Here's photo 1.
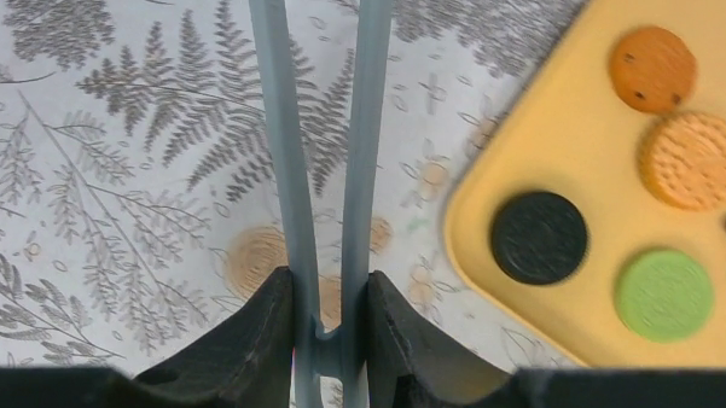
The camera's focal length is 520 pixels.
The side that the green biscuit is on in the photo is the right.
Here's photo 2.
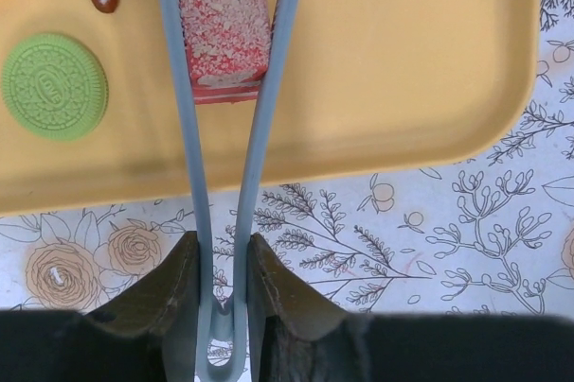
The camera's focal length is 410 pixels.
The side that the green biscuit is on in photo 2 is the left.
